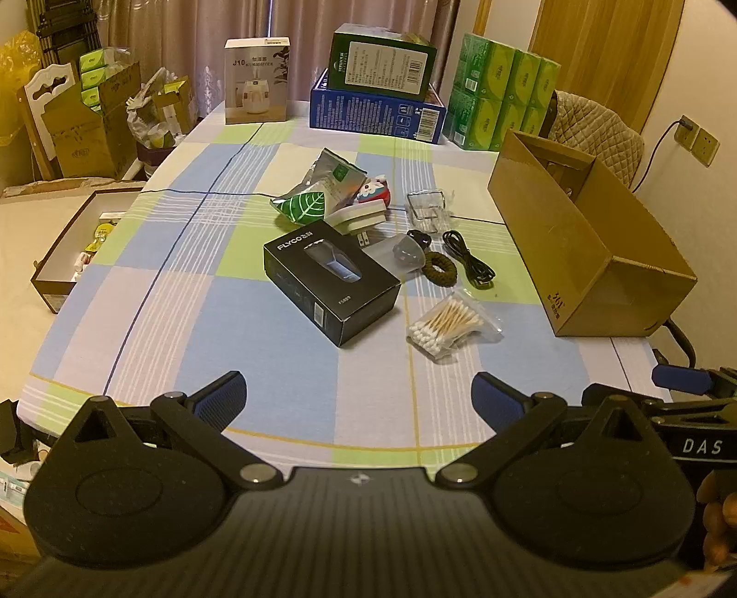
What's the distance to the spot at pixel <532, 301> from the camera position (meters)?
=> Around 0.414m.
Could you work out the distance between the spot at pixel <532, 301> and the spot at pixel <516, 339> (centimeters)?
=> I get 7.8cm.
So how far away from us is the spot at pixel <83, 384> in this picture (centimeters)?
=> 25.2cm, roughly.
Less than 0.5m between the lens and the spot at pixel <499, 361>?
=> Yes
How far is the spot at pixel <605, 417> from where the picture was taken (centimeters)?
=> Looks like 7.0cm.
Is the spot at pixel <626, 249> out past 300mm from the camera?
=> Yes
